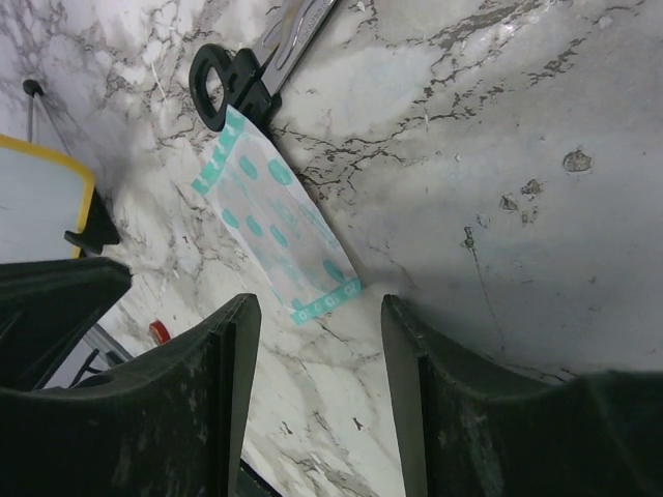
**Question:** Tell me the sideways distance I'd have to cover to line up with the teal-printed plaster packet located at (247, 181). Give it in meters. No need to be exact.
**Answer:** About 0.03 m left.

